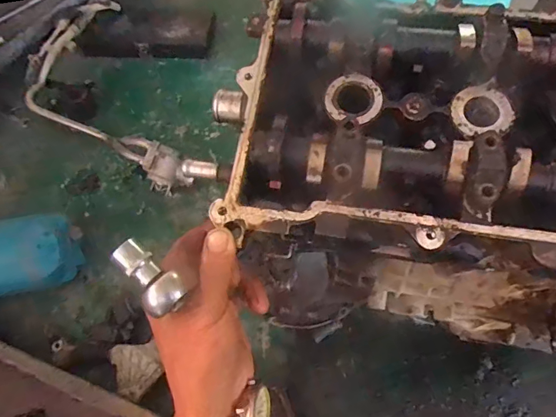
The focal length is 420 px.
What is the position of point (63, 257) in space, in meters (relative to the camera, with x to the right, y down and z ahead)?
(-0.371, 0.086, 0.738)

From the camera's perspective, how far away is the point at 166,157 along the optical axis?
844mm

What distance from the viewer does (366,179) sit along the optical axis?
10.54 inches

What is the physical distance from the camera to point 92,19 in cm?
99.5

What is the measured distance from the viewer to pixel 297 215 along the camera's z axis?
28.4cm

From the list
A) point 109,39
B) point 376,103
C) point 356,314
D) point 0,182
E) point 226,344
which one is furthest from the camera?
point 109,39

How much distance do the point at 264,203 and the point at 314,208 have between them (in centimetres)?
3.5

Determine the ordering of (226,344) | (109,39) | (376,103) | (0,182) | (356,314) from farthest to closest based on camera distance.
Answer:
(109,39)
(0,182)
(356,314)
(376,103)
(226,344)

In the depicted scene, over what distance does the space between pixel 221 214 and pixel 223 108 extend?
139 millimetres

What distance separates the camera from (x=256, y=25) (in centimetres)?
32.7

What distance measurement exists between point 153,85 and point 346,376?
761 mm

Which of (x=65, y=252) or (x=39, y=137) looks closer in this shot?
(x=65, y=252)

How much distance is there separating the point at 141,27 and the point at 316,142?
0.923 metres

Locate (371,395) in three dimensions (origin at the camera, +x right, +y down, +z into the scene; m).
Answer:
(0.153, 0.305, 0.688)

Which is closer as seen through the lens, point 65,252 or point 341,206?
point 341,206

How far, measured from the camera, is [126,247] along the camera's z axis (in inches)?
10.24

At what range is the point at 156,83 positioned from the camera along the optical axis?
3.298ft

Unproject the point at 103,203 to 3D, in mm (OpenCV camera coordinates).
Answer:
(-354, -10, 860)

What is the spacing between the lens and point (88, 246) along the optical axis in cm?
80.3

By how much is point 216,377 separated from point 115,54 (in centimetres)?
95.7

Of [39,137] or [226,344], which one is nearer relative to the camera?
[226,344]

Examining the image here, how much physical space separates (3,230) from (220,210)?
1.854 ft

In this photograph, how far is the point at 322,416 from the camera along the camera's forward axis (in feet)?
2.207
